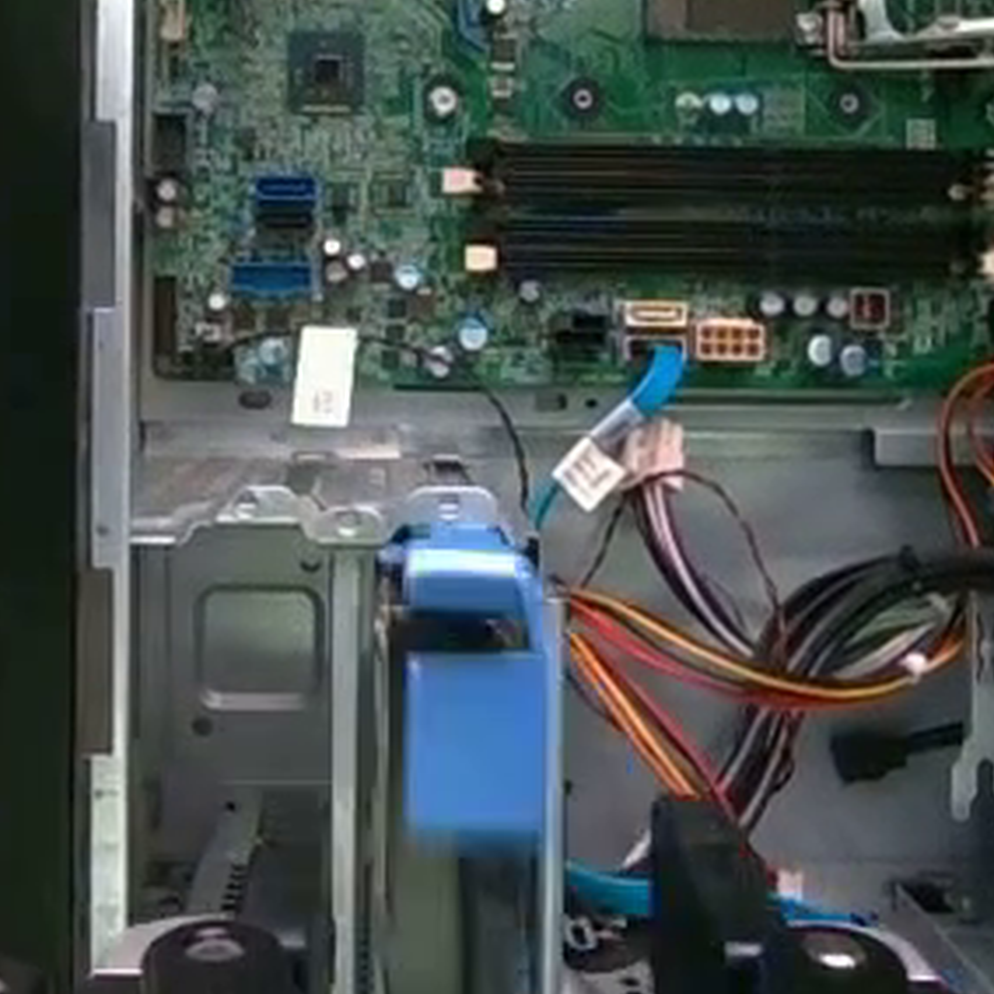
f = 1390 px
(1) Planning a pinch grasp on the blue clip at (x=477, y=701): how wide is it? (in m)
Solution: 0.021 m wide.
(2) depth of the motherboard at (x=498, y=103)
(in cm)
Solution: About 38.5 cm.
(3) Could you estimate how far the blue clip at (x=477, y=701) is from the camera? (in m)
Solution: It's 0.198 m away.
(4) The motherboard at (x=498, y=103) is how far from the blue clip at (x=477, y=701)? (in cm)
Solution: Close to 22.0 cm.
